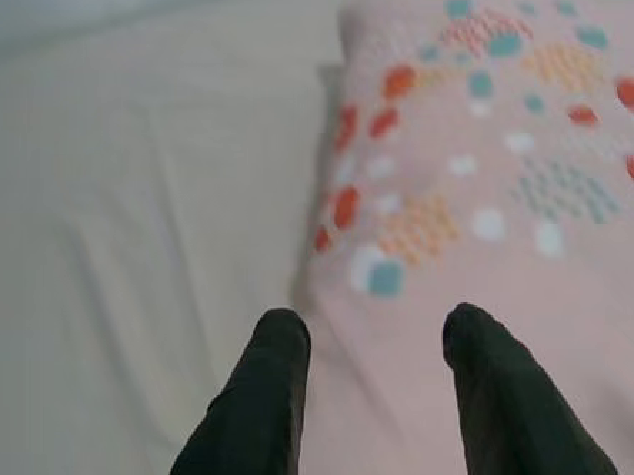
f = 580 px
<question>what is distance of the spot at <364, 363> to the camera
(in centimetres) Say it as you would aloud.</question>
<answer>thirty-three centimetres</answer>
<question>What's the distance from my viewpoint to the pillow at pixel <543, 174>? (in centimetres) Say it as you would aloud.</question>
<answer>thirty-seven centimetres</answer>
<question>Calculate the distance from the spot at <390, 9> to the pillow at pixel <543, 174>. (in centimetres) Say it as you would aloud.</question>
<answer>twenty-six centimetres</answer>
<question>What depth does the camera see the spot at <630, 387> at? (in centimetres) Say it as you would aloud.</question>
<answer>twenty-nine centimetres</answer>
